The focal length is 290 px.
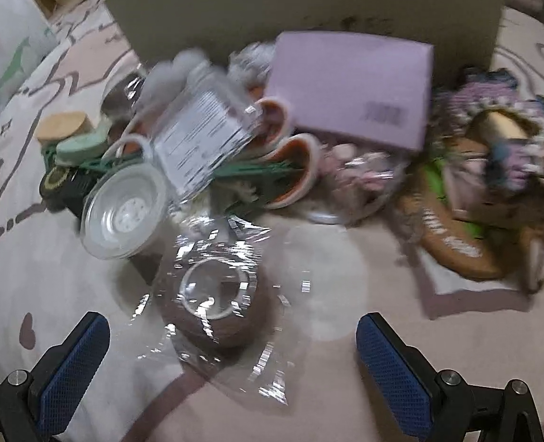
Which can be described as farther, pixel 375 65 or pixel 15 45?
pixel 15 45

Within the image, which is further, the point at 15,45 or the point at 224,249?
the point at 15,45

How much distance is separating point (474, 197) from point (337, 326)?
3.92 inches

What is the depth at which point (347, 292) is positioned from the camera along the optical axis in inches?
5.43

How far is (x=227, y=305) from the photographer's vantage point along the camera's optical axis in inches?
4.70

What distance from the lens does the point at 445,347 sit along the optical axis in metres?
0.11

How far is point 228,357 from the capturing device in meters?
0.13

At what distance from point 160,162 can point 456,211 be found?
18.3 cm

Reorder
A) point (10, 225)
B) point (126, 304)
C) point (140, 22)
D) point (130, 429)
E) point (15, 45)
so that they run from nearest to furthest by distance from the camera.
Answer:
1. point (130, 429)
2. point (126, 304)
3. point (140, 22)
4. point (10, 225)
5. point (15, 45)

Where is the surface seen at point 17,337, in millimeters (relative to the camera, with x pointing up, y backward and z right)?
(-88, -145, -189)

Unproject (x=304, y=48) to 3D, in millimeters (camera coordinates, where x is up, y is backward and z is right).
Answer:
(105, -156, 23)

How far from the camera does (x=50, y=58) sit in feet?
1.31

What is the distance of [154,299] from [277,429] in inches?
3.77

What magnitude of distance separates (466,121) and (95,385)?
0.29 m

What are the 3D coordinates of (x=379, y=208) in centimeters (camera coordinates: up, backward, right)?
(0.7, -15.4, 6.0)

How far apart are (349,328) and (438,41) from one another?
0.20 metres

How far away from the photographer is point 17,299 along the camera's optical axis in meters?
0.16

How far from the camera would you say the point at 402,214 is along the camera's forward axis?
0.485 ft

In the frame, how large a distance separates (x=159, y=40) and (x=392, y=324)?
260mm

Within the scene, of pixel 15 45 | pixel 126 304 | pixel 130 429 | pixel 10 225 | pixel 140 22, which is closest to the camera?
pixel 130 429

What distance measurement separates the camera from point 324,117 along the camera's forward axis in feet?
0.50

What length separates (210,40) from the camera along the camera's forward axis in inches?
7.76
